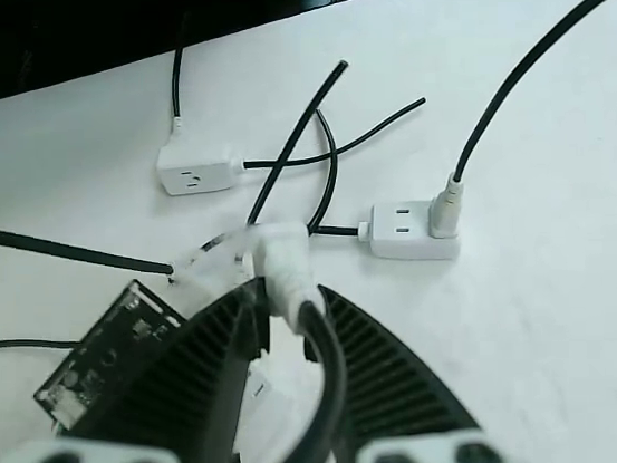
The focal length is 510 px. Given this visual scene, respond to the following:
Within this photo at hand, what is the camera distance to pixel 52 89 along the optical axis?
435 mm

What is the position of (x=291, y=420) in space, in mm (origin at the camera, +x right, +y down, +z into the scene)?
(-9, 96, 260)

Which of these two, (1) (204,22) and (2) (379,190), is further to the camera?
(1) (204,22)

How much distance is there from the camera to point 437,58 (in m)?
0.361

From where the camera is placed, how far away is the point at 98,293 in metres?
0.322

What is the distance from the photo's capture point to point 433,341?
0.265 metres

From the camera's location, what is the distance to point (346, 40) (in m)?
0.388

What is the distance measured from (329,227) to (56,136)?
0.250m

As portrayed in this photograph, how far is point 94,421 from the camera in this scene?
0.085 meters

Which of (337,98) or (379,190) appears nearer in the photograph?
(379,190)

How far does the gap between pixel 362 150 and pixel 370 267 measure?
8.7cm

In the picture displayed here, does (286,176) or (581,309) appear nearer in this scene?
(581,309)

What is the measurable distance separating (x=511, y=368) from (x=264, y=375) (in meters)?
0.125

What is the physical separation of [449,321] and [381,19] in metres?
0.244

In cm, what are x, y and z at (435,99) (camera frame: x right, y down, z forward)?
(8.6, -8.9, 34.4)

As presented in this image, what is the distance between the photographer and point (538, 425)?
237 millimetres

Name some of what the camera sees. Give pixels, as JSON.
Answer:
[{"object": "white plug", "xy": [280, 259]}]

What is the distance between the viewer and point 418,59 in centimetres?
36.4
